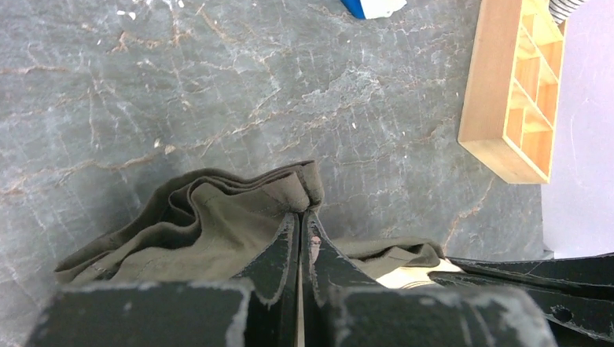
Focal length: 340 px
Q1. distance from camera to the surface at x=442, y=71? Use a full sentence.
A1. Seen from the camera, the surface at x=442, y=71 lies at a depth of 398 mm.

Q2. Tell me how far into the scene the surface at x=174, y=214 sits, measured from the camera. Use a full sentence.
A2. The surface at x=174, y=214 appears at a camera distance of 192 mm.

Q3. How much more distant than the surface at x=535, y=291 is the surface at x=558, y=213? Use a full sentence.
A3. Depth-wise, the surface at x=558, y=213 exceeds the surface at x=535, y=291 by 398 mm.

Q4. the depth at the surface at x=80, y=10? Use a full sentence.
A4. From the viewpoint of this photo, the surface at x=80, y=10 is 179 mm away.

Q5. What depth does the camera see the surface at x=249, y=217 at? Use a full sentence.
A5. The image puts the surface at x=249, y=217 at a depth of 158 mm.

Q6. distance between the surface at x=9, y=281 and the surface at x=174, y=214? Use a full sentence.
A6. The distance separating the surface at x=9, y=281 and the surface at x=174, y=214 is roughly 79 mm.

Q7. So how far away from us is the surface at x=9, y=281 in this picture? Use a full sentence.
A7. The z-distance from the camera to the surface at x=9, y=281 is 159 mm.

